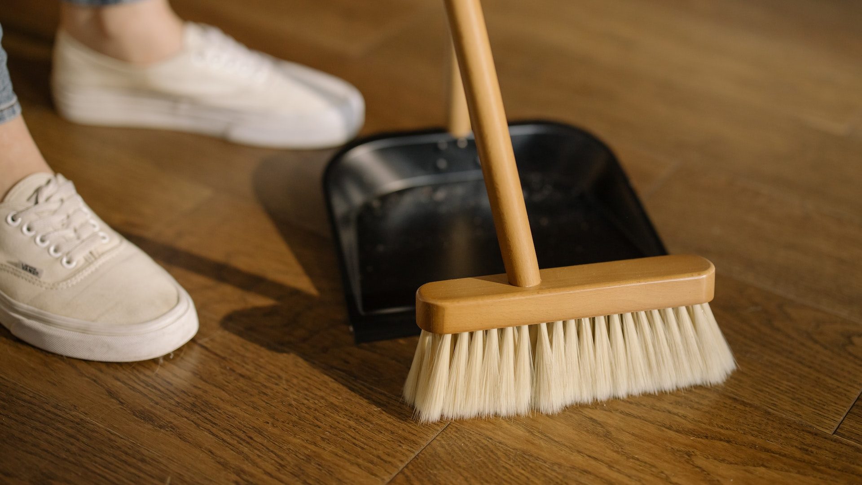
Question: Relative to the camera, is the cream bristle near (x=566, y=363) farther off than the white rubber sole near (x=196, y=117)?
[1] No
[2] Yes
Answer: [1]

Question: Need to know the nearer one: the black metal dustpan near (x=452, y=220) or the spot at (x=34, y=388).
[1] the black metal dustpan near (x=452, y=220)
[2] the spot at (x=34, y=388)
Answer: [2]

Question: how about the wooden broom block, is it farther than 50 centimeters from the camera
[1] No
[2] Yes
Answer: [2]

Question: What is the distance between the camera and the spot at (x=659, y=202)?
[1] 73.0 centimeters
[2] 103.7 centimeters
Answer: [2]

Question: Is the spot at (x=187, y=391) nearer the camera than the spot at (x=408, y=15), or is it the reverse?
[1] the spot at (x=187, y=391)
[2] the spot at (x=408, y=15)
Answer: [1]

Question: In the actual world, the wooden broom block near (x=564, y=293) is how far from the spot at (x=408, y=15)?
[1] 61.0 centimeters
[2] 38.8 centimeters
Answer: [1]

